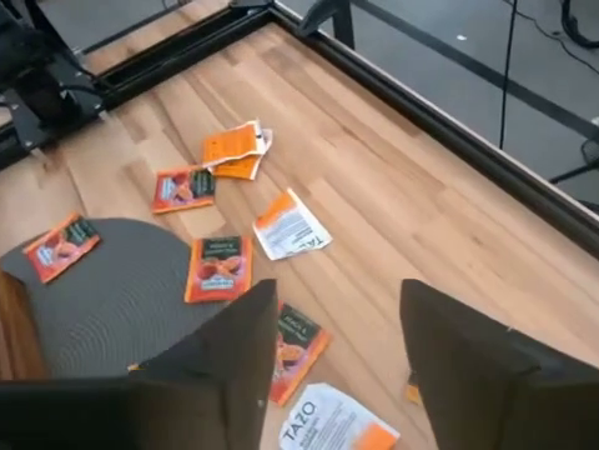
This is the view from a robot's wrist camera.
Which has more distance from the camera: point <512, 23> or point <293, 266>?
A: point <293, 266>
B: point <512, 23>
B
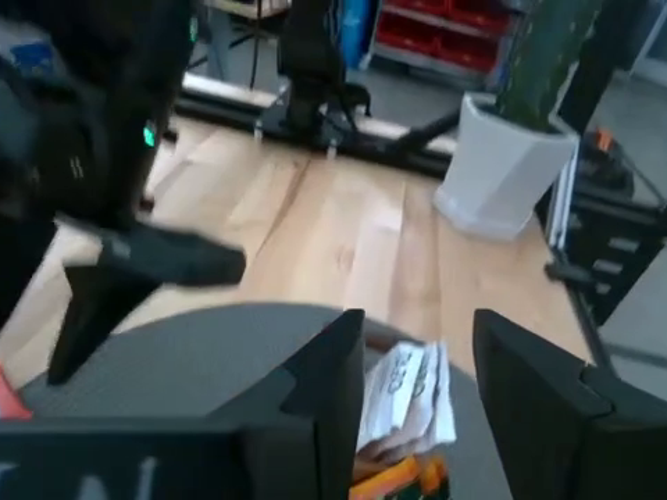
Which has more distance from the camera: point <224, 168> or point <343, 403>?
A: point <224, 168>
B: point <343, 403>
A
